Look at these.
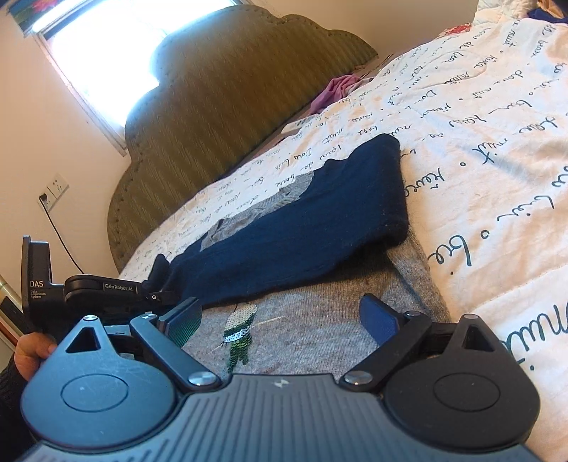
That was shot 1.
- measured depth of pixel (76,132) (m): 0.851
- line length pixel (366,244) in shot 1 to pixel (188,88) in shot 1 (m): 1.208
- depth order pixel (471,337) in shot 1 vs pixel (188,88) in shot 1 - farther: pixel (188,88) in shot 1
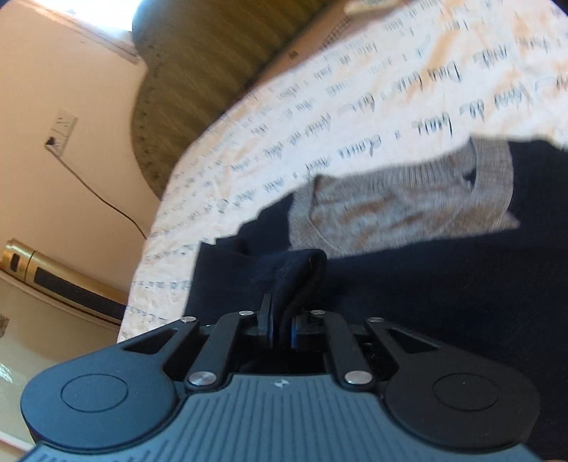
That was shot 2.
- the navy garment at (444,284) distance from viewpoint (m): 0.121
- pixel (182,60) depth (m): 0.693
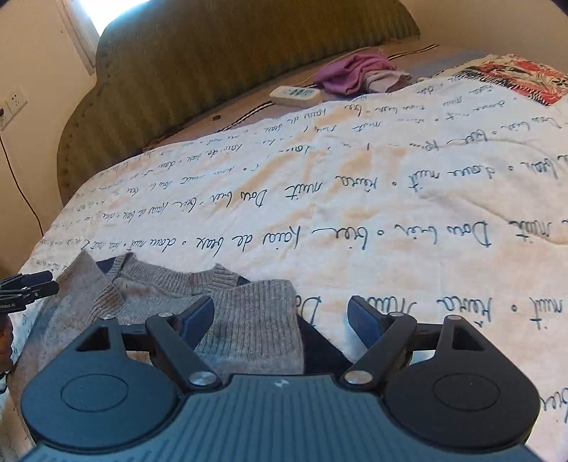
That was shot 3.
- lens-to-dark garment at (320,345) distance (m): 0.148
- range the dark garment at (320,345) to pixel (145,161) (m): 0.563
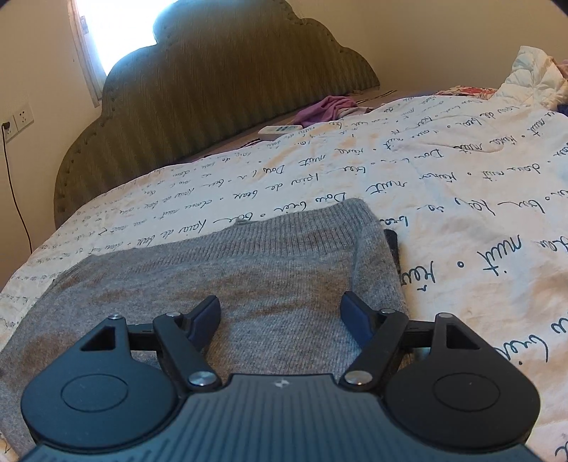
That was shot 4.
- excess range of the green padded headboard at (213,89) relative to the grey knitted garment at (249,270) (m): 0.853
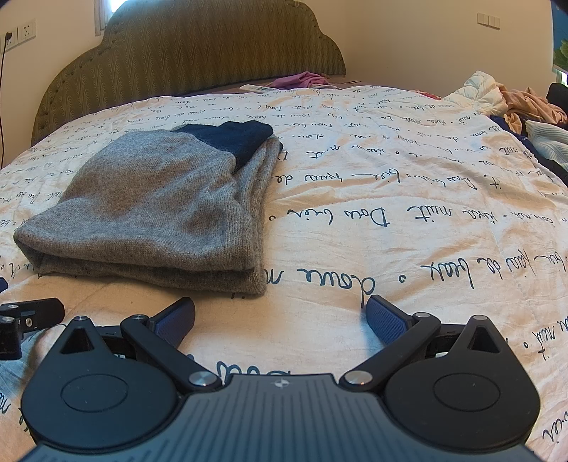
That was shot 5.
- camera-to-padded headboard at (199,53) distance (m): 0.989
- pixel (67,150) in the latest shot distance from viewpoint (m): 0.394
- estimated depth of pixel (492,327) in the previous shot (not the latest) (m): 0.095
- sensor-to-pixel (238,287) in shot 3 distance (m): 0.185
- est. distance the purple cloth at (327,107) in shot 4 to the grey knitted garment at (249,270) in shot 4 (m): 0.772
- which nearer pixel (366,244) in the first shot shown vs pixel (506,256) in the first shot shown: pixel (506,256) in the first shot shown
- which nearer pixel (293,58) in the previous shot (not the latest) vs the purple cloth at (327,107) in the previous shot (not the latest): purple cloth at (327,107) in the previous shot (not the latest)
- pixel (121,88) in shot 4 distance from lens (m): 0.783
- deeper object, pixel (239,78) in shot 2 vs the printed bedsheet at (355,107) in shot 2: pixel (239,78) in shot 2
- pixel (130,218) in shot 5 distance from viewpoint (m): 0.176
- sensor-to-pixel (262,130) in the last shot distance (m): 0.282
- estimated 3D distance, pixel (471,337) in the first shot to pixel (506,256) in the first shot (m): 0.050
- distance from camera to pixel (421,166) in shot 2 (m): 0.175
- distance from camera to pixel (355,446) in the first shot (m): 0.035
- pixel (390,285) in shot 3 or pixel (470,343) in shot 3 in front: pixel (470,343) in shot 3
